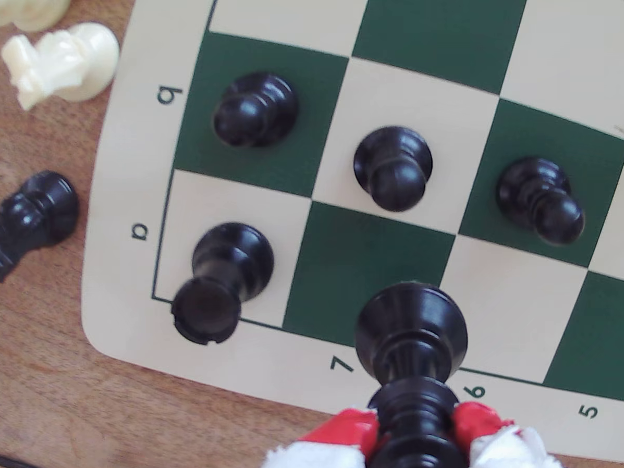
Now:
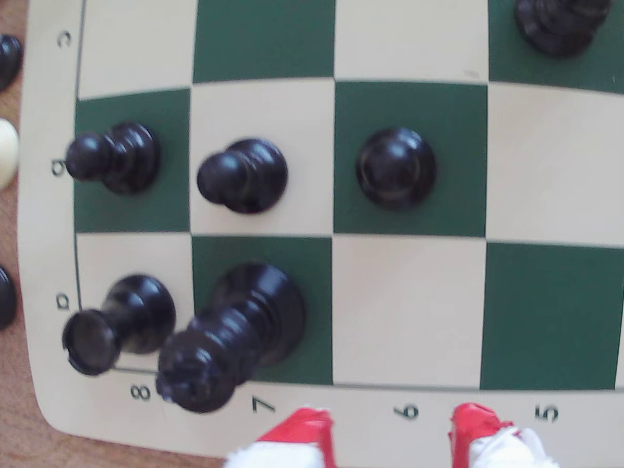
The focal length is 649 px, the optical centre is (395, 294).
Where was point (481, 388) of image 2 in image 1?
[543, 383]
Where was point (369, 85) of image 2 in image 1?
[529, 111]
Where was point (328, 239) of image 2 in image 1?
[452, 236]
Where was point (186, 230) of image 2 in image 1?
[308, 195]
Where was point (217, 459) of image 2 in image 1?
[277, 404]
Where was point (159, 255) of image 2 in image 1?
[270, 211]
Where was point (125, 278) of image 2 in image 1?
[226, 226]
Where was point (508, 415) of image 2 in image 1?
[554, 411]
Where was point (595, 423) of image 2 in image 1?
[617, 429]
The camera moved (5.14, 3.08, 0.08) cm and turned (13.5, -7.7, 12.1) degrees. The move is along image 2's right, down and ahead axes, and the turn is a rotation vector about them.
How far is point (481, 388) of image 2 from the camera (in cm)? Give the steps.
Same point in image 1: (543, 383)
Lens distortion: small
Corrected for the turn = (543, 383) rotated by (-13.5, 7.7, -12.1) degrees = (684, 507)
Parallax in x = 684 - 481 = 203 px
Pixels from centre = 684 - 395 = 289 px
Depth = (focal length × move right - pixels from centre × move ahead) / parallax = (649 × 5.14 - 289 × 0.08) / 203 = (3335.86 - 23.12) / 203 = 3312.74 / 203 = 16.3 cm
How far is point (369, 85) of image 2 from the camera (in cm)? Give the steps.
Same point in image 1: (529, 111)
Lens distortion: too large to triangulate
Depth ≈ 14.6 cm
